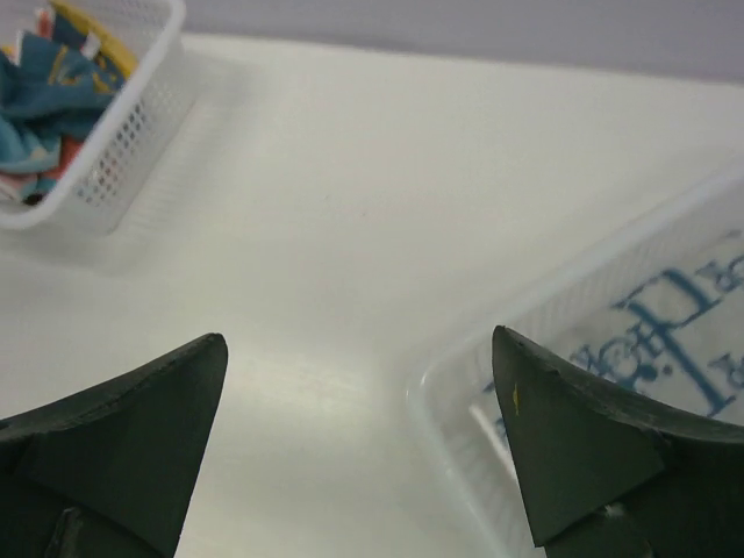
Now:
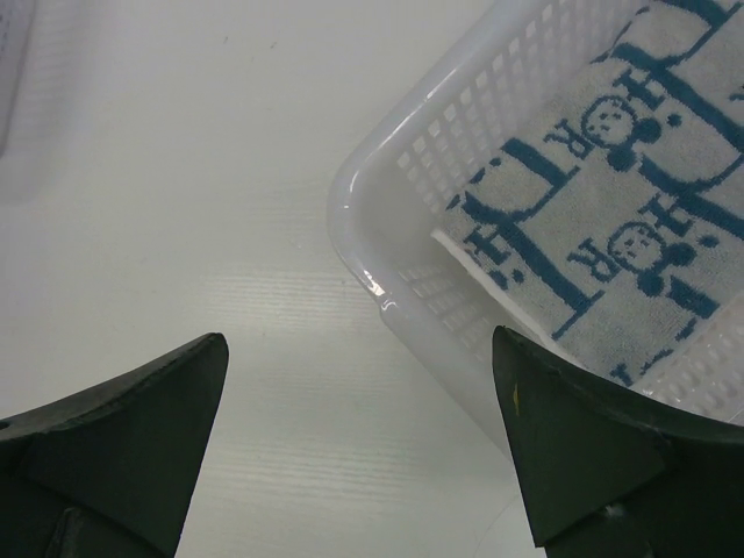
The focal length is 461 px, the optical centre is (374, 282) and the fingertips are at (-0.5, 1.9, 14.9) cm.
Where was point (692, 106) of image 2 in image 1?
[682, 363]
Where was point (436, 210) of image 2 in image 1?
[476, 390]
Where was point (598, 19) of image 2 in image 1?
[622, 284]
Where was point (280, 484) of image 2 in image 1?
out of view
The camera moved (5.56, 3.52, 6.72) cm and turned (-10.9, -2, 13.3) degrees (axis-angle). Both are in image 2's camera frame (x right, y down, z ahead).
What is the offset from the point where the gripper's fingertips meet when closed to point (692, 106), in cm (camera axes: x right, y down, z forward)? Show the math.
Match in image 1: (682, 363)
Lens distortion: small
Corrected for the turn = (682, 363) rotated by (10.9, 2, -13.3) degrees = (706, 200)
Shift in y = 200 - 106 = 94 px
Pixels from centre = 200 - 282 = -82 px
Depth = (focal length × move down - pixels from centre × move ahead) / shift = (461 × 3.52 - (-82) × 6.72) / 94 = (1622.72 - (-551.04)) / 94 = 2173.76 / 94 = 23.1 cm
Right of the camera ≈ 16.2 cm
Down from the camera ≈ -9.0 cm
From the fingertips = (right, down, depth) - fingertips = (16.2, -9.0, 23.1) - (-0.5, 1.9, 14.9) = (16.7, -10.9, 8.2) cm
Would closing now pinch that exact spot? no
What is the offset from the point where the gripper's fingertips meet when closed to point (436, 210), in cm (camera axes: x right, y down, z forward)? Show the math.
Match in image 1: (476, 390)
Lens distortion: small
Corrected for the turn = (476, 390) rotated by (10.9, 2, -13.3) degrees = (502, 274)
Shift in x = 502 - 436 = 66 px
Pixels from centre = 502 - 374 = 128 px
Depth = (focal length × move right - pixels from centre × move ahead) / shift = (461 × 5.56 - 128 × 6.72) / 66 = (2563.16 - 860.16) / 66 = 1703 / 66 = 25.8 cm
Right of the camera = (x - centre x) × depth / focal length = (436 - 374) × 25.8 / 461 = 3.5 cm
Down from the camera = (y - centre y) × depth / focal length = (210 - 282) × 25.8 / 461 = -4.0 cm
From the fingertips = (right, down, depth) - fingertips = (3.5, -4.0, 25.8) - (-0.5, 1.9, 14.9) = (4.0, -5.9, 10.9) cm
Would closing now pinch that exact spot? no
